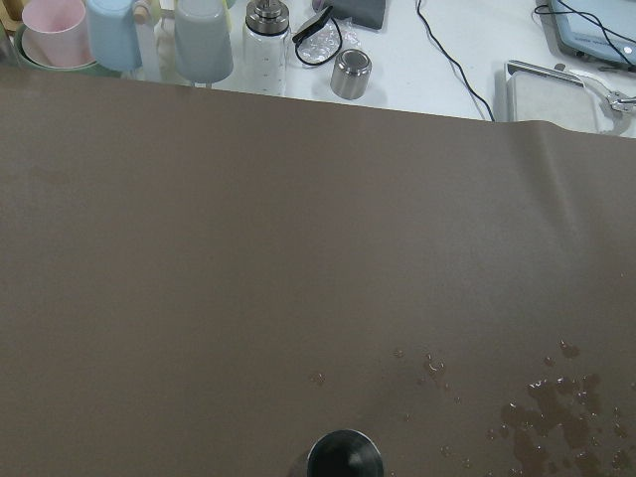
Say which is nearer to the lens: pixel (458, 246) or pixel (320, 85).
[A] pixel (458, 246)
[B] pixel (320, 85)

A

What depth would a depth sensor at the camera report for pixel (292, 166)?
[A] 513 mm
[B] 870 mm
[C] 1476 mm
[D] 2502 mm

A

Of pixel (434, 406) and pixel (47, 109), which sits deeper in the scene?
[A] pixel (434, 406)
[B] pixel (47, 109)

B

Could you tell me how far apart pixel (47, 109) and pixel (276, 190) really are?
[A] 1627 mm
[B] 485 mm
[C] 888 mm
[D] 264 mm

D

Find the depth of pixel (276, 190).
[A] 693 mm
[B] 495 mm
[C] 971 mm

B

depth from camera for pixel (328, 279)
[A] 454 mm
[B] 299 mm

A

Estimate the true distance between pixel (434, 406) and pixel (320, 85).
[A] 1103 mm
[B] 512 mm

B

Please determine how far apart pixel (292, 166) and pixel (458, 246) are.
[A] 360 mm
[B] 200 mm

B

